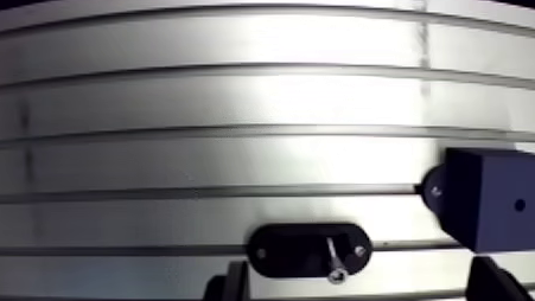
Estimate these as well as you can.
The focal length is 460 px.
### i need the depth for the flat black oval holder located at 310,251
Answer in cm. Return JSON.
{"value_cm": 36.8}

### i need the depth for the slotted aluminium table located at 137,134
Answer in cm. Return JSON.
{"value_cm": 36.0}

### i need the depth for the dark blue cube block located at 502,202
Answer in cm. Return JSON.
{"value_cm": 31.3}

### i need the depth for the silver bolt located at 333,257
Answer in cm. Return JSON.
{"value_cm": 36.3}

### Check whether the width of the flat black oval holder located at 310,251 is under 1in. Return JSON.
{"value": false}

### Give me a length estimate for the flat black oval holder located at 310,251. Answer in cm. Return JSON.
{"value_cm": 10.5}

